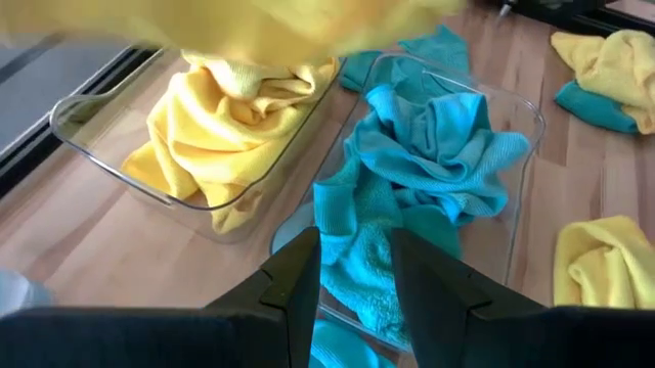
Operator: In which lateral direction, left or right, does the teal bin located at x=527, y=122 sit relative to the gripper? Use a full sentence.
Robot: From the hand's current position, the teal bin located at x=527, y=122 is to the right.
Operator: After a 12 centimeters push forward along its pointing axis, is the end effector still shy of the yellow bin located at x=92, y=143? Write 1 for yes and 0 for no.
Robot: 1
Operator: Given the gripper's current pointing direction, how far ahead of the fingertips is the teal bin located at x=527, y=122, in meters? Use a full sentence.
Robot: The teal bin located at x=527, y=122 lies ahead of the gripper tips, along the gripper axis, by 0.349 meters.
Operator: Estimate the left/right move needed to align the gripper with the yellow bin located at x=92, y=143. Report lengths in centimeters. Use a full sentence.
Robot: I need to move sideways to line up with the yellow bin located at x=92, y=143, and the move is 27.1 centimeters to the left.
